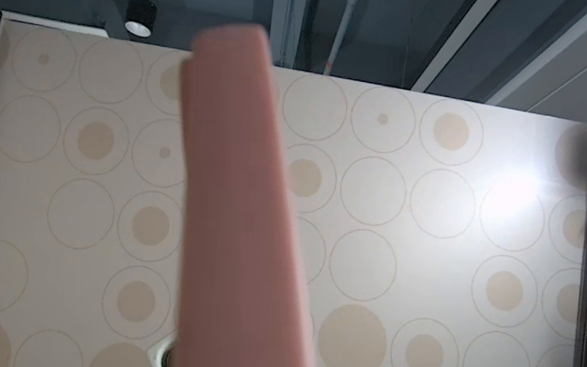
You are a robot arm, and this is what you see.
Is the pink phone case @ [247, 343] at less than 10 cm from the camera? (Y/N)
Y.
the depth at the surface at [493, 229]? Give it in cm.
Looks like 77.5 cm.
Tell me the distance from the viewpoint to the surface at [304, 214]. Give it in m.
Its depth is about 0.755 m.
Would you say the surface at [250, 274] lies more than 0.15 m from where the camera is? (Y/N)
N.
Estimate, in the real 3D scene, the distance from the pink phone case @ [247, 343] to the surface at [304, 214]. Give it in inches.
27.4 in or so.
